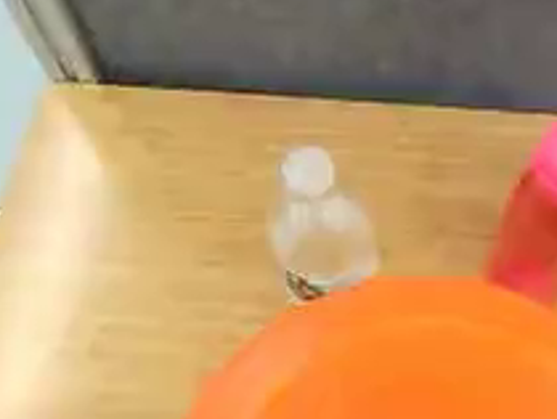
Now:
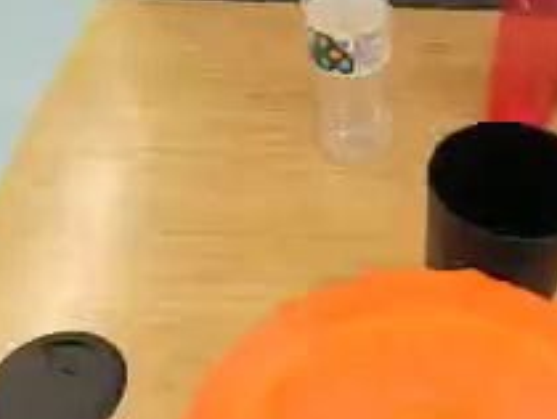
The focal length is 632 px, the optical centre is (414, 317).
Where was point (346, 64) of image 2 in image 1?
[322, 296]
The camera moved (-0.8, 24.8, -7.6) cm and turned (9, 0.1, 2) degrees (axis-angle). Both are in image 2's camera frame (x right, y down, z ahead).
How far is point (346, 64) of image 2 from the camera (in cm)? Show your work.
Match in image 1: (322, 296)
Lens distortion: small
Corrected for the turn = (322, 296) rotated by (-9, -0.1, -2) degrees = (321, 399)
Disparity in y = 399 - 64 = 335 px
Pixels from centre = 399 - 317 = 82 px
Depth = (focal length · move down - pixels from centre · move ahead) / disparity = (632 · 24.8 - 82 · (-7.6)) / 335 = (15673.6 - (-623.2)) / 335 = 16296.8 / 335 = 48.6 cm
